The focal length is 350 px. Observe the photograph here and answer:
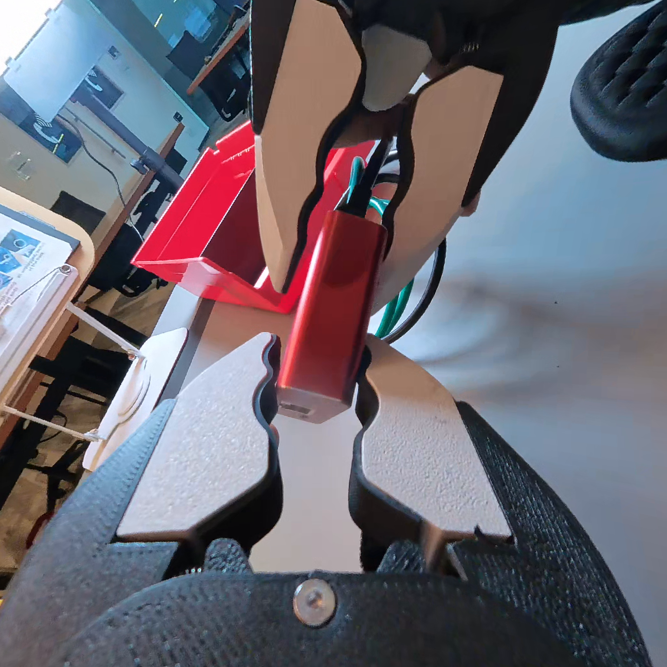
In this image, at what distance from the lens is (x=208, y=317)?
491 mm

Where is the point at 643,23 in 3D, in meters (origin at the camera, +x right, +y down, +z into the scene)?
(0.190, -0.189, 0.243)

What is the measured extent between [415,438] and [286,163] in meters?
0.103

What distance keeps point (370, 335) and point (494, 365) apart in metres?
0.112

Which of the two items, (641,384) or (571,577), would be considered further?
(641,384)

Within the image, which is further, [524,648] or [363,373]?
[363,373]

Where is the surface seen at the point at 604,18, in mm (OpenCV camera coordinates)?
(206, -238, 300)

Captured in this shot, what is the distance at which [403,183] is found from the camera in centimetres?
14.2

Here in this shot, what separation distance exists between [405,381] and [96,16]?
690.0cm

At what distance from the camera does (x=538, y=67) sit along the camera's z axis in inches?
5.00

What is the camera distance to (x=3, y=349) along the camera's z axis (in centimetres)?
36.9

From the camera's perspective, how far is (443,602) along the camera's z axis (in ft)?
0.156

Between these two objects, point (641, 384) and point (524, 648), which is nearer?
point (524, 648)

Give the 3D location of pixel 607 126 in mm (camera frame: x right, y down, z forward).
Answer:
(162, -121, 227)

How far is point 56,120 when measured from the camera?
4229 mm

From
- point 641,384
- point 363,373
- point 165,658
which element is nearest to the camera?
point 165,658

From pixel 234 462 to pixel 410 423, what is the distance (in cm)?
4.3

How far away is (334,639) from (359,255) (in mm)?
96

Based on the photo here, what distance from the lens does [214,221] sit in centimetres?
56.3

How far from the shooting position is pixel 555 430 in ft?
0.547

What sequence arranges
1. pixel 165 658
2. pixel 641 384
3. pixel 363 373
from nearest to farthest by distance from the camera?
1. pixel 165 658
2. pixel 363 373
3. pixel 641 384

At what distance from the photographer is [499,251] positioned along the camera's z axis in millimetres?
244

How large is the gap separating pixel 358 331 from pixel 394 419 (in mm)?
30
